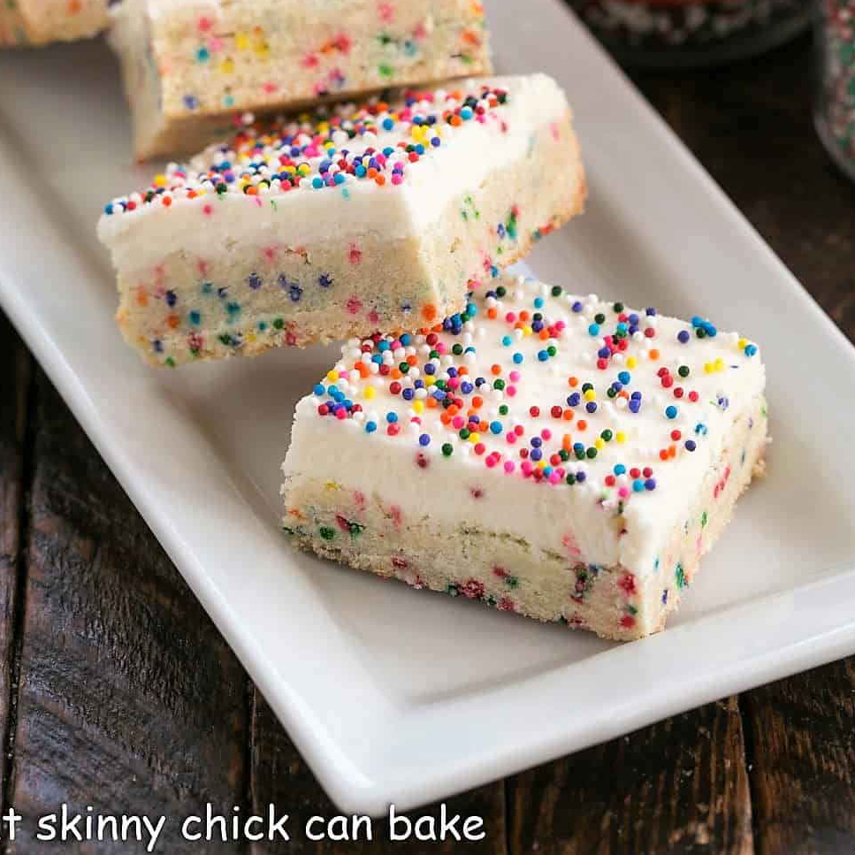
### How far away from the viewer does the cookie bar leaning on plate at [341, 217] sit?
15.4 in

